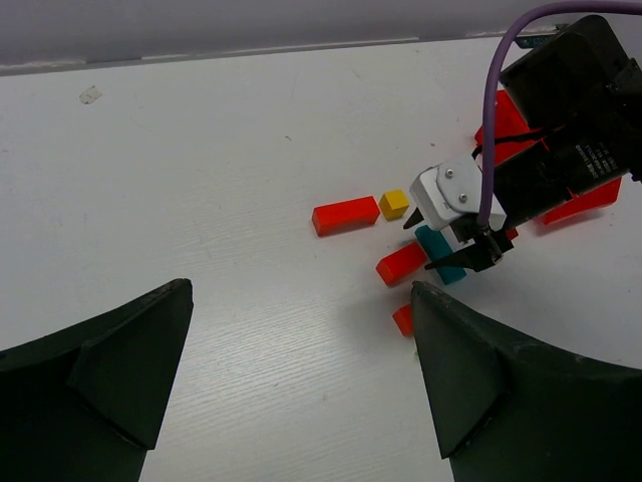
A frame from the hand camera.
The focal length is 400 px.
**Seen from the camera, would moving leftward make the gripper's sideways miss of the red block located at [348, 215] worse?**
yes

**Would it be wrong to say the gripper is to the right of the red block located at [348, 215] in the wrist camera image?**
yes

